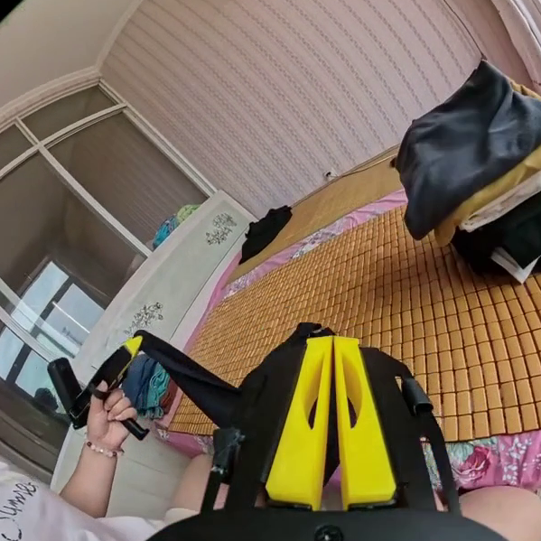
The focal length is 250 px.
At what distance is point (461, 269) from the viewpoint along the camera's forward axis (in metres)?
0.459

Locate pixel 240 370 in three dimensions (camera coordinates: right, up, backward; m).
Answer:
(-0.109, -0.329, -0.812)

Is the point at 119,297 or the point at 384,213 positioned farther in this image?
the point at 119,297

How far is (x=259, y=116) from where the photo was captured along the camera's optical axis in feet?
6.284

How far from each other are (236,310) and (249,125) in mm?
1557

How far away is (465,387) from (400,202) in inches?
30.82

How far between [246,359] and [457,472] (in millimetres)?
717

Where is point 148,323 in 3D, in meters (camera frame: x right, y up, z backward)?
(-0.762, -0.286, -1.485)

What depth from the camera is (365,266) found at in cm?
73.1

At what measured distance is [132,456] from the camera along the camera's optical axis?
1192 millimetres

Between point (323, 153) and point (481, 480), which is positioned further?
point (323, 153)

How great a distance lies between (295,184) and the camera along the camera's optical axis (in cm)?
217.7

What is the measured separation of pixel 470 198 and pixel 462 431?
0.351 meters

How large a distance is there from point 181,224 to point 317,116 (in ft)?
4.190

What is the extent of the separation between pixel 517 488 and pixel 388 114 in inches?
80.64

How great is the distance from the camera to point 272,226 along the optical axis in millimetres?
1914

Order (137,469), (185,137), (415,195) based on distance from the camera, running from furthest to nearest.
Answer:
(185,137) > (137,469) > (415,195)

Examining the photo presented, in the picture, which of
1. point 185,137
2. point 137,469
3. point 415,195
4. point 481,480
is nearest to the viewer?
point 481,480

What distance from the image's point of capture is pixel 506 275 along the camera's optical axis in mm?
356

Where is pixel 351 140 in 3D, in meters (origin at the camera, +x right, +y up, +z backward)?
(0.550, 1.008, -1.775)

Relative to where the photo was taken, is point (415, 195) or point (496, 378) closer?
point (496, 378)

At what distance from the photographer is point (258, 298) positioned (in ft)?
3.780

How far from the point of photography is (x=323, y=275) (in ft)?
2.868
